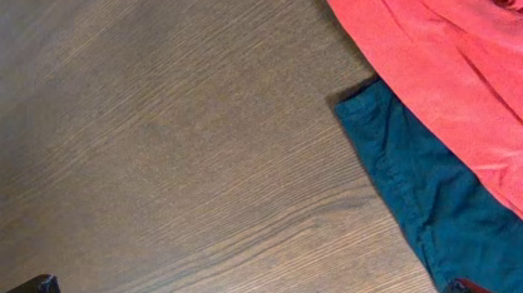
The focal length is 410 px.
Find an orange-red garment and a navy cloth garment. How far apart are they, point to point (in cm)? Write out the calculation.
Orange-red garment: at (496, 14), depth ~ 27.2 cm
Navy cloth garment: at (473, 243), depth ~ 31.3 cm
Gap in the image plane ~ 16.4 cm
Depth gap = 31.3 - 27.2 = 4.1 cm
Straight-line distance = sqrt(gap in the image plane**2 + depth gap**2) = sqrt(16.4**2 + 4.1**2) = 16.9 cm
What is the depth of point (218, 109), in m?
0.383
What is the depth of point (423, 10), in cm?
29.5
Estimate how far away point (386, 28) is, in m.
0.305
